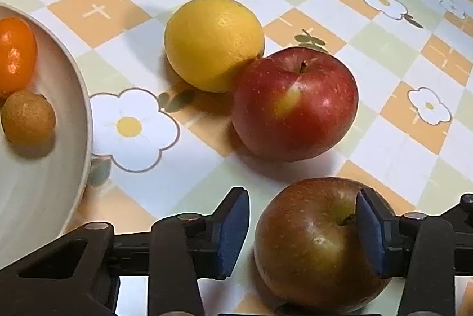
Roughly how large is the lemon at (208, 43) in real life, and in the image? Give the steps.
Real size ≈ 5.5 cm
Endpoints: (180, 78), (242, 4)
Size in pixels = √((242 − 180)² + (78 − 4)²) = 97 px
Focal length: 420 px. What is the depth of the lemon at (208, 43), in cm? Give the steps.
Distance = focal length × real size ÷ size in pixels = 420 × 5.5 ÷ 97 = 23.8 cm
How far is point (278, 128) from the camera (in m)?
0.208
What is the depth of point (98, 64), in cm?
23.7
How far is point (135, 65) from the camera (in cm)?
24.8
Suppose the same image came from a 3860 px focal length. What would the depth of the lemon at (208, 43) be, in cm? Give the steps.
Distance = focal length × real size ÷ size in pixels = 3860 × 5.5 ÷ 97 = 218.9 cm
